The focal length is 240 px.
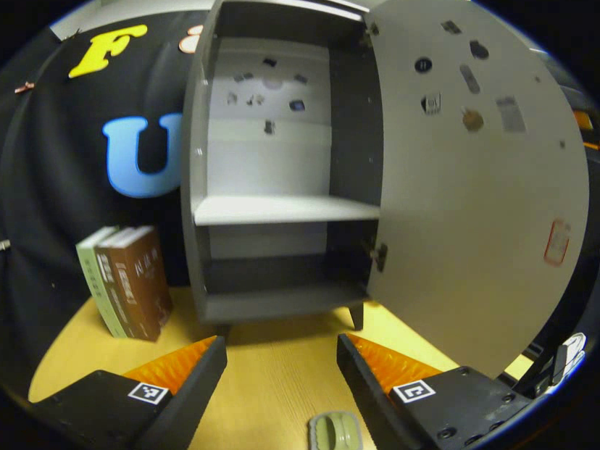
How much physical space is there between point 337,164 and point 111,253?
24.10 inches

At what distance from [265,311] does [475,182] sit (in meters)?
0.407

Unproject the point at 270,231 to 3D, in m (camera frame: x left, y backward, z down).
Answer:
(0.082, -0.648, 0.021)

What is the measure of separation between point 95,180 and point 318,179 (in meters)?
0.725

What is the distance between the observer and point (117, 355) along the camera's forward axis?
314mm

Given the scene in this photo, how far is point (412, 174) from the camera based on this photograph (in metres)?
0.344

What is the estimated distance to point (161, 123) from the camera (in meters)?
0.577

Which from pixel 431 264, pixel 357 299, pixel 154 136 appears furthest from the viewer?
pixel 154 136

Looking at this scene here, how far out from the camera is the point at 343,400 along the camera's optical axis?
0.958 ft

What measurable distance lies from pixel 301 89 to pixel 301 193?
378mm

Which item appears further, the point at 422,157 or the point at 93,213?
the point at 93,213

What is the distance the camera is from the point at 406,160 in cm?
35.4

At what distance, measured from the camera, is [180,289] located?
677mm

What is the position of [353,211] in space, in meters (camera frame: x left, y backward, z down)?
(-0.100, -0.419, -0.027)

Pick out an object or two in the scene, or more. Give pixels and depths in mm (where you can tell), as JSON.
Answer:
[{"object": "yellow table", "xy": [267, 380], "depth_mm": 340}, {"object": "grey cabinet", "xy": [197, 183]}]

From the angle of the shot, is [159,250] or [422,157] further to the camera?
[159,250]

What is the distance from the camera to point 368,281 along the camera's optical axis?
0.465 m

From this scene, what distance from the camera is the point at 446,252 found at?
28.7 centimetres
